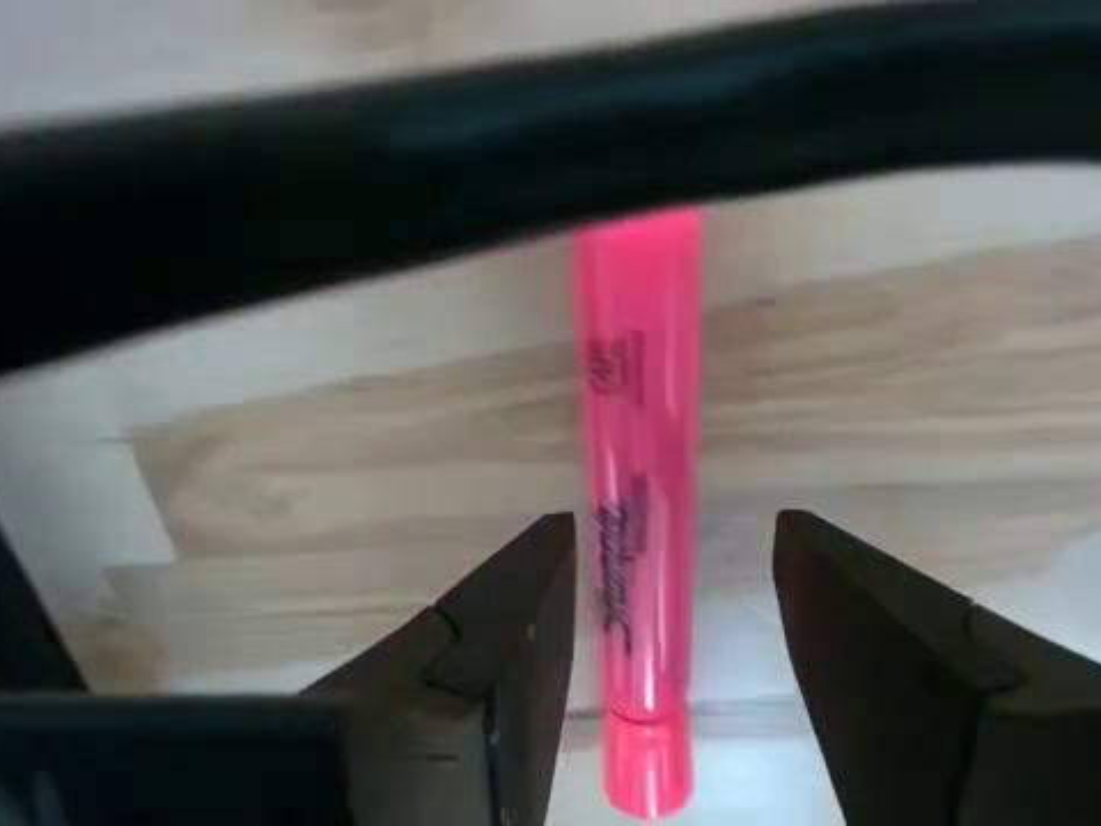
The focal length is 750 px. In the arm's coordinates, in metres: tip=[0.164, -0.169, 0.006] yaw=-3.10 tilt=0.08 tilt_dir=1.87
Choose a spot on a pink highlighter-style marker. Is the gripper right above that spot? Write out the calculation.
Pink highlighter-style marker: at (634, 551)
Going straight down, the gripper lands at: (679, 526)
Gap right in the picture ≈ -0.007 m
Gap up in the picture ≈ -0.004 m
Picture right, in the arm's axes = (cos(yaw), sin(yaw)) = (cos(-3.10), sin(-3.10)) = (-0.999, -0.042)
Picture up, in the arm's axes = (-sin(yaw), cos(yaw)) = (0.042, -0.999)
Move = gap right · picture right + gap up · picture up = -0.007 · (-0.999, -0.042) + (-0.004) · (0.042, -0.999) = (0.007, 0.004) m
Goal = tip + move = (0.164, -0.169) + (0.007, 0.004) = (0.171, -0.165) m
Distance to move = √(0.007² + 0.004²) = 0.008 m
Lined up (within 0.02 m)? 0.008 < 0.02, so yes
